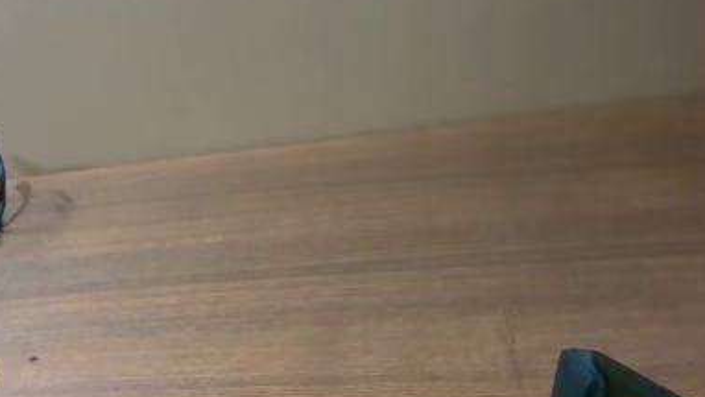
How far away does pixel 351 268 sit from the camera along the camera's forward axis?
434 millimetres

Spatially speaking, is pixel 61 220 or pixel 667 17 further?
pixel 667 17

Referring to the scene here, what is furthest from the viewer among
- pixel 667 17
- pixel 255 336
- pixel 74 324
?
pixel 667 17

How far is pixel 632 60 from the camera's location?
0.61 meters

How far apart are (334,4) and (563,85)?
24.2cm

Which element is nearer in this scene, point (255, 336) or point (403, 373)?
point (403, 373)

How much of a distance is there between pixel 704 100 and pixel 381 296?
0.40m

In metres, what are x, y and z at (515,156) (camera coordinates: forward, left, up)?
(0.551, -0.143, 0.039)

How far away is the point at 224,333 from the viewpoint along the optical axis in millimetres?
387

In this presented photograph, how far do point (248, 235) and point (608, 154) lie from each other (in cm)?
31.3

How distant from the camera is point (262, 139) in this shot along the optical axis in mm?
640

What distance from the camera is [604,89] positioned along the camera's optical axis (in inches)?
24.45

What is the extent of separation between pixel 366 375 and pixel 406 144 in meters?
0.30

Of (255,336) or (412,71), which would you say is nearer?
(255,336)

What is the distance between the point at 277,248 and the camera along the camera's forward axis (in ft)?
1.53

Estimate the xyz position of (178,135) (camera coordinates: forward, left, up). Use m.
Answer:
(0.636, 0.191, 0.068)

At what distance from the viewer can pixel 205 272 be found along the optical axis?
44.8 cm

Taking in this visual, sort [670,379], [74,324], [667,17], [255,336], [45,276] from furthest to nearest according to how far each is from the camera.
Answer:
1. [667,17]
2. [45,276]
3. [74,324]
4. [255,336]
5. [670,379]

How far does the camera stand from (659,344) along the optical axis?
347 mm

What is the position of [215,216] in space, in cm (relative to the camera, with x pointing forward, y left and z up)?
(52.0, 12.2, -1.6)

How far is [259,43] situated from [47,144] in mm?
275

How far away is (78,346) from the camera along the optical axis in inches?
15.31

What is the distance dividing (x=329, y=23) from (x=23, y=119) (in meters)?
0.36
